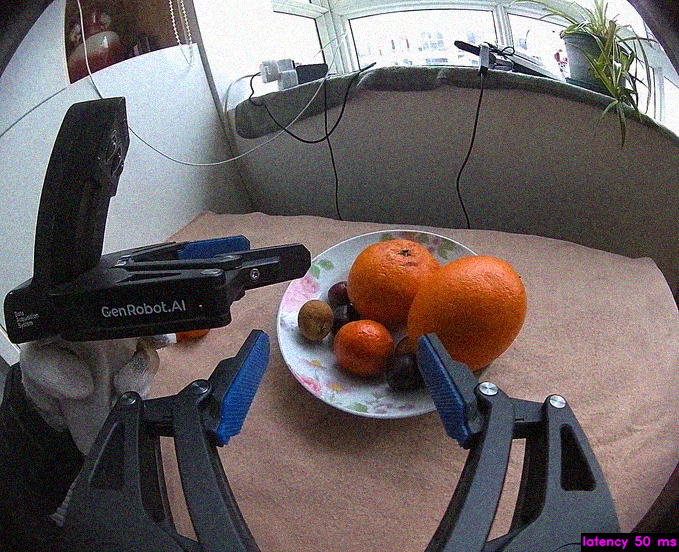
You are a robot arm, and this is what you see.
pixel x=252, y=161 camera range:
539 mm
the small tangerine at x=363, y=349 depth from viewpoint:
160 mm
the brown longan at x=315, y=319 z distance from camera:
184 mm
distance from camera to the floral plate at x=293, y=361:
171 mm
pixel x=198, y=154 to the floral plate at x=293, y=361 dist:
507 mm
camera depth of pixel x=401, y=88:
320 mm
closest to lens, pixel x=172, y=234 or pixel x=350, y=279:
Pixel x=350, y=279
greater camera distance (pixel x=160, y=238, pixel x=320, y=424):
Pixel x=160, y=238
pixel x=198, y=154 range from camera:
465 mm
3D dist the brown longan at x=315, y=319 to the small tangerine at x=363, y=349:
43 mm
